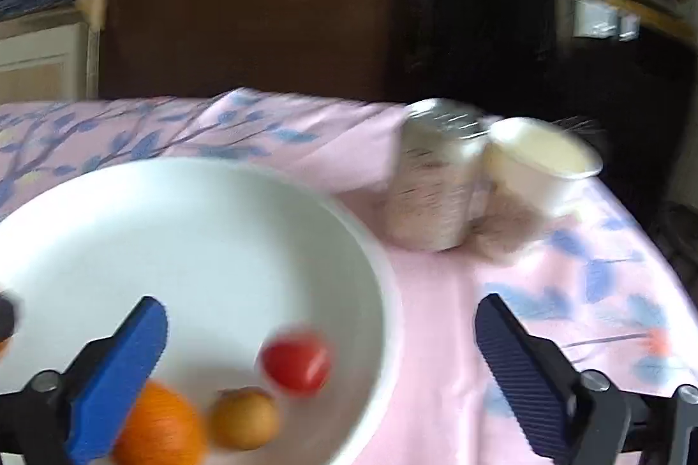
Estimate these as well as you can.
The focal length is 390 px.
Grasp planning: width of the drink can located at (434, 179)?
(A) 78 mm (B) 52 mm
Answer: (B) 52 mm
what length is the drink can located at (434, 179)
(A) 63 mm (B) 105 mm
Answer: (B) 105 mm
